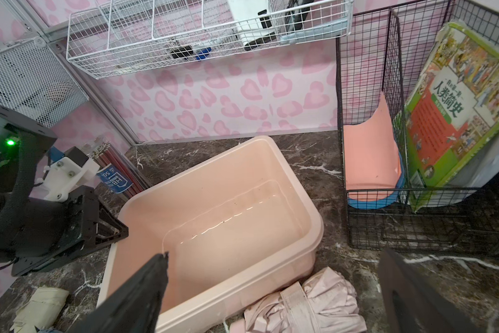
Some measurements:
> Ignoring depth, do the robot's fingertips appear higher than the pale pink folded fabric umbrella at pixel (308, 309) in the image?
yes
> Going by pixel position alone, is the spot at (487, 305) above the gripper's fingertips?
no
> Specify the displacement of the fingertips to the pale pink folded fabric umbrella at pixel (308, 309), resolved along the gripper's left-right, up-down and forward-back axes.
0.055 m to the right, 0.209 m down, 0.094 m forward
